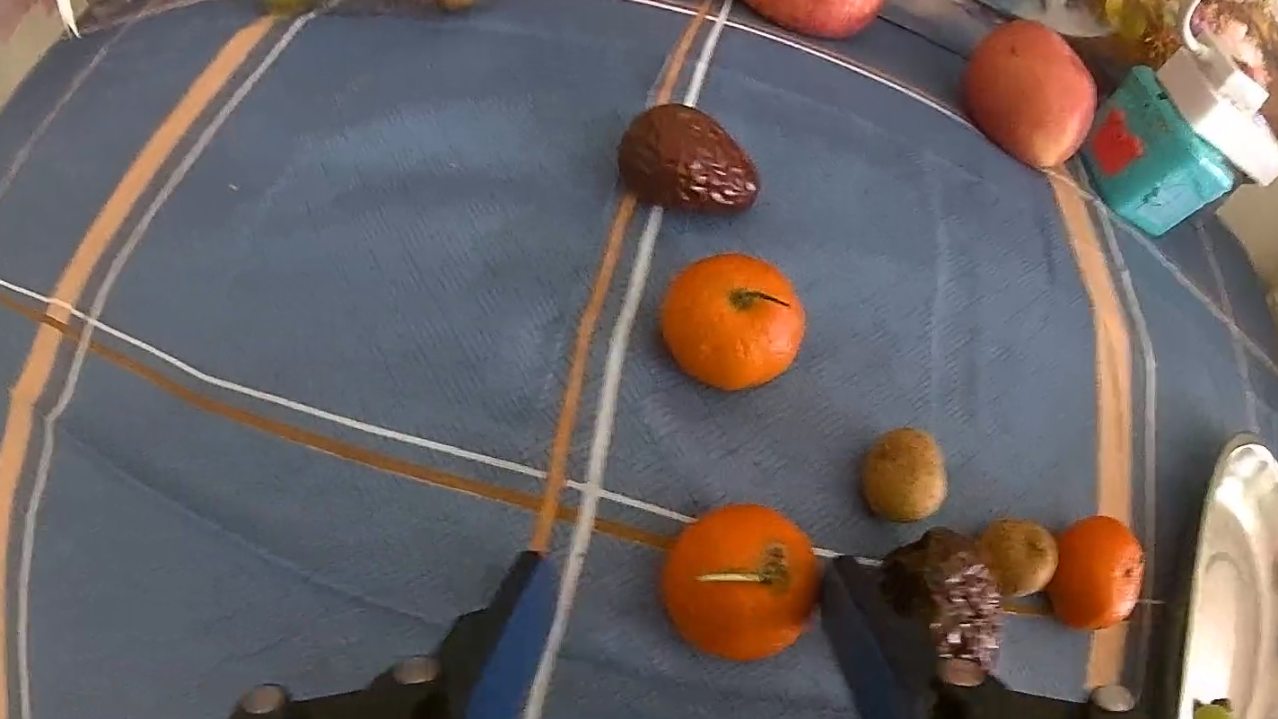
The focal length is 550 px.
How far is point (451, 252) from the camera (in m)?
0.145
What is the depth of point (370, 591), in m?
0.113
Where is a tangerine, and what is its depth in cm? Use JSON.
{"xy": [739, 576], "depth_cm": 10.7}
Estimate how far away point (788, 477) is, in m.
0.144
